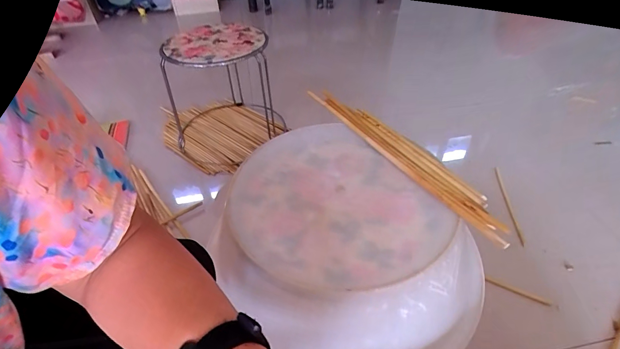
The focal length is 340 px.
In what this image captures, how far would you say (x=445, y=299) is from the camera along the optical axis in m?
0.450

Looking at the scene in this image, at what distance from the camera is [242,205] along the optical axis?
19.36 inches

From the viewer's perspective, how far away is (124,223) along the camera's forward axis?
25.8 cm

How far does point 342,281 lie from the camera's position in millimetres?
397

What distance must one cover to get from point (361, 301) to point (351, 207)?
0.451 feet

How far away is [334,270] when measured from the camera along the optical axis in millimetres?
409

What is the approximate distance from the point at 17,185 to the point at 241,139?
945 millimetres

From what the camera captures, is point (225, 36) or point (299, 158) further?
point (225, 36)

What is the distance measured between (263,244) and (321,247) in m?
0.074

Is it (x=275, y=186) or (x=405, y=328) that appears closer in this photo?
(x=405, y=328)

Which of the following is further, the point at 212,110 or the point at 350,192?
the point at 212,110

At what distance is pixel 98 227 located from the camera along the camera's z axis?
0.240 metres

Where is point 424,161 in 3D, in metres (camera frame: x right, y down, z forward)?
(0.177, -0.020, 0.532)

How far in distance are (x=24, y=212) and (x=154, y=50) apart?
2010 millimetres

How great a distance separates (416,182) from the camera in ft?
1.675

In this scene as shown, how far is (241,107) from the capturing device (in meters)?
1.238

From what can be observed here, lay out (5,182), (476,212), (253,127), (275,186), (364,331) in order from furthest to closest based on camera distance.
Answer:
(253,127) → (275,186) → (476,212) → (364,331) → (5,182)

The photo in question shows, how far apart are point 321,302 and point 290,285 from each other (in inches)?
1.60

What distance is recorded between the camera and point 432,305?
0.435m

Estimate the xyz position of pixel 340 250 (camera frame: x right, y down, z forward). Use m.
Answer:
(0.038, 0.094, 0.428)

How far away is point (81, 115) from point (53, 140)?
0.037 m

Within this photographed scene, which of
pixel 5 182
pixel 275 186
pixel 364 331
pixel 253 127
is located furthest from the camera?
pixel 253 127

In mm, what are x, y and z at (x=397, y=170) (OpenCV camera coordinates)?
(134, -6, 527)
